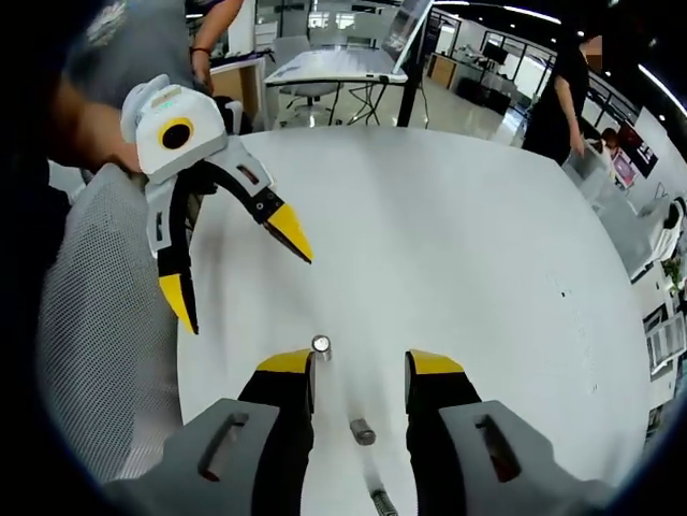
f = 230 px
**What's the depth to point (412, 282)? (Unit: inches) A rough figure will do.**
Somewhere near 10 inches.

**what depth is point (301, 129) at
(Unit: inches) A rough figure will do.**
Depth: 18 inches.

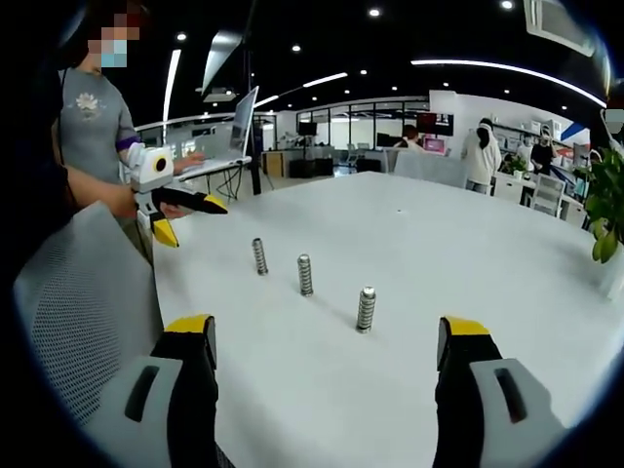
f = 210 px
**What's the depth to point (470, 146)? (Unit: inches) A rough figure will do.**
Somewhere near 75 inches.

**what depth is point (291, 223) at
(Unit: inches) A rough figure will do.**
Depth: 19 inches.

